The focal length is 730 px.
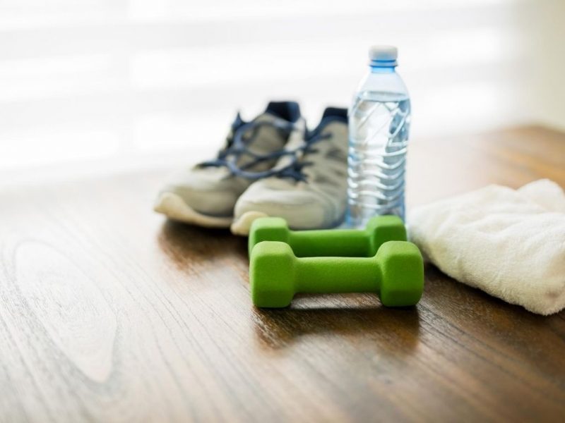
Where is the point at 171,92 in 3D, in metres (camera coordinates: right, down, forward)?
(-0.27, -0.29, 1.75)

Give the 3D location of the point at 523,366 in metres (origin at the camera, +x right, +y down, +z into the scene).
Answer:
(0.27, 0.18, 0.83)

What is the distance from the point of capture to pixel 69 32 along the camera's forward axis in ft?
5.17

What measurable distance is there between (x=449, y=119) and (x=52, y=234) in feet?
4.51

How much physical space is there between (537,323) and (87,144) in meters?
1.13

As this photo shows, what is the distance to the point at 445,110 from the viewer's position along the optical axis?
2197mm

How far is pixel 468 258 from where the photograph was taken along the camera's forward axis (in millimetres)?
1007

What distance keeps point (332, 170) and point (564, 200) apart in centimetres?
38

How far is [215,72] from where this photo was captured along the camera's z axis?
1801mm

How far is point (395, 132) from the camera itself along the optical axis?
119 cm

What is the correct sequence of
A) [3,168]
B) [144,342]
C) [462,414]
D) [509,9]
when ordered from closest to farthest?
[462,414], [144,342], [3,168], [509,9]

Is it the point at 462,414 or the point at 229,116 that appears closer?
the point at 462,414

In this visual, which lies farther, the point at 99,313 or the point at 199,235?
the point at 199,235

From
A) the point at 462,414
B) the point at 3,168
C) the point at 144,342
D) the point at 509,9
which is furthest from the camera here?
the point at 509,9

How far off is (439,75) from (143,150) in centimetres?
92

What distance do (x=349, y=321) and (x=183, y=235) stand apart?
0.40m

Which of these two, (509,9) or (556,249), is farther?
(509,9)

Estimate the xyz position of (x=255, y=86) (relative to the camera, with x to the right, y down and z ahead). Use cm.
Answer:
(-7, -32, 186)

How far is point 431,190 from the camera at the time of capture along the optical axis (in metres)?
1.42

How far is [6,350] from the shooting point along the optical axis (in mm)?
868

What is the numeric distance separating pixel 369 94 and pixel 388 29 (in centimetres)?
87

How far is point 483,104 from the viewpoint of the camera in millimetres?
2285

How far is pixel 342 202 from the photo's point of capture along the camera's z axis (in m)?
1.23
